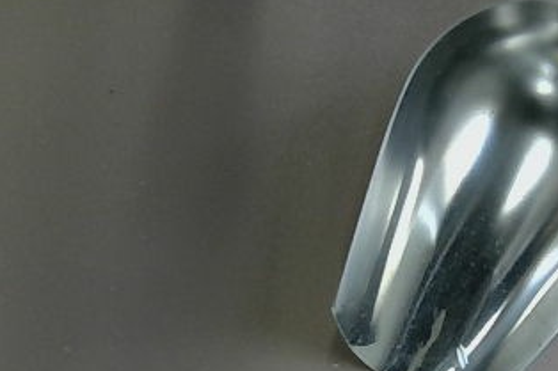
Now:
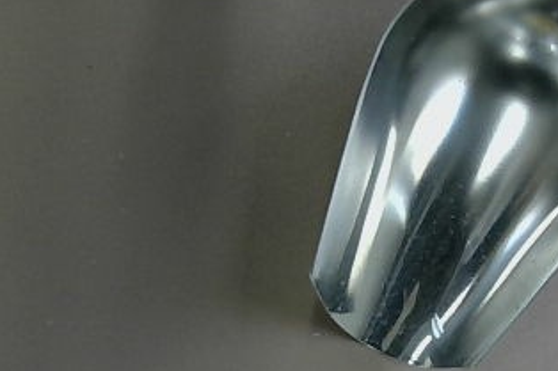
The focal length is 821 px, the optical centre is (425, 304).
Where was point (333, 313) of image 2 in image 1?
[353, 345]
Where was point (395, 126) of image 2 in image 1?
[421, 158]
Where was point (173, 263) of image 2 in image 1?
[192, 291]
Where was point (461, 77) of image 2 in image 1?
[487, 110]
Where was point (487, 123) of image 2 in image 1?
[513, 157]
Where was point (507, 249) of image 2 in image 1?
[531, 284]
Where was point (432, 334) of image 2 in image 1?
[457, 365]
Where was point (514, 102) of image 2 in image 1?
[540, 136]
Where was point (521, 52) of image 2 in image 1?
[548, 87]
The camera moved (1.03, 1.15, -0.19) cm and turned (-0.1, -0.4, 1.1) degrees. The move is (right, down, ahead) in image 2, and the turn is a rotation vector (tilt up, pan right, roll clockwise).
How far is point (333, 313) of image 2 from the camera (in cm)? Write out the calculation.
Match in image 1: (353, 345)
Lens distortion: small
Corrected for the turn = (353, 345) rotated by (0.1, 0.4, -1.1) degrees = (360, 345)
Shift in y = 345 - 313 = 32 px
Pixels from centre = 345 - 304 = 41 px
Depth = (focal length * move down - pixels from centre * move ahead) / shift = (821 * 1.15 - 41 * (-0.19)) / 32 = (944.15 - (-7.79)) / 32 = 951.94 / 32 = 29.7 cm
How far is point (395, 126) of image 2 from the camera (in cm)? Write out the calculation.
Match in image 1: (421, 158)
Lens distortion: small
Corrected for the turn = (421, 158) rotated by (0.1, 0.4, -1.1) degrees = (424, 157)
Shift in y = 157 - 126 = 31 px
Pixels from centre = 157 - 304 = -147 px
Depth = (focal length * move down - pixels from centre * move ahead) / shift = (821 * 1.15 - (-147) * (-0.19)) / 31 = (944.15 - 27.93) / 31 = 916.22 / 31 = 29.6 cm
